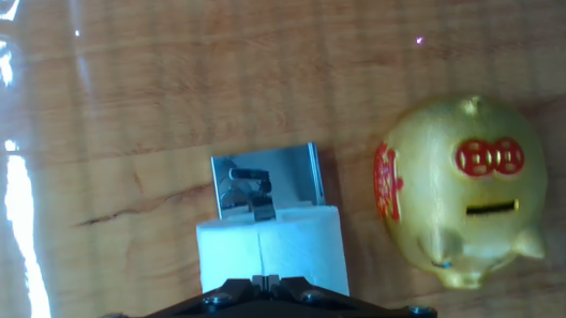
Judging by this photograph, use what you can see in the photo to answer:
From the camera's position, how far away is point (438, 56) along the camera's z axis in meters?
0.471

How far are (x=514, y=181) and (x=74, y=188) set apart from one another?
37.1 centimetres

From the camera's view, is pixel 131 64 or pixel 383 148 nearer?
pixel 383 148

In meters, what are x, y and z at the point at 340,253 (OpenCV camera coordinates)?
(0.045, 0.074, 0.385)

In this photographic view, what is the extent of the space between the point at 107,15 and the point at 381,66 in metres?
0.265

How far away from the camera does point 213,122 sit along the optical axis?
45.8cm

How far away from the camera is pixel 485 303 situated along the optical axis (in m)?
0.466

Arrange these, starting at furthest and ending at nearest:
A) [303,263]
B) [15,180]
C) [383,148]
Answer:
[15,180]
[383,148]
[303,263]

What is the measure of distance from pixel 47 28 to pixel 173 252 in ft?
0.791

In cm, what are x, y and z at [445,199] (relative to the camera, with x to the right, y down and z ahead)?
(11.7, 2.9, 35.2)

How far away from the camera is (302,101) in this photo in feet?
1.519

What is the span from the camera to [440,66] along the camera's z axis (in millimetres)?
471

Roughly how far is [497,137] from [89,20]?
0.370 m

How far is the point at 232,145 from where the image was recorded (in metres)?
0.458

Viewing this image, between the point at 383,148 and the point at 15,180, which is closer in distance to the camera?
the point at 383,148

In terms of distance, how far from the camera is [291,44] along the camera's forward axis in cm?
46.4

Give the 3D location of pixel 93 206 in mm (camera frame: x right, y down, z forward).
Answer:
(-176, 44, 449)

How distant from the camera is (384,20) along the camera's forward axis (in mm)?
469

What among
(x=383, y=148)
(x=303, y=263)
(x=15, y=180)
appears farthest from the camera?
(x=15, y=180)

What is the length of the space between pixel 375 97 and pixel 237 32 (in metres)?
0.147

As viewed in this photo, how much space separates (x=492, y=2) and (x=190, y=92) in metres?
0.306

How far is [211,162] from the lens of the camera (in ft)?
1.496
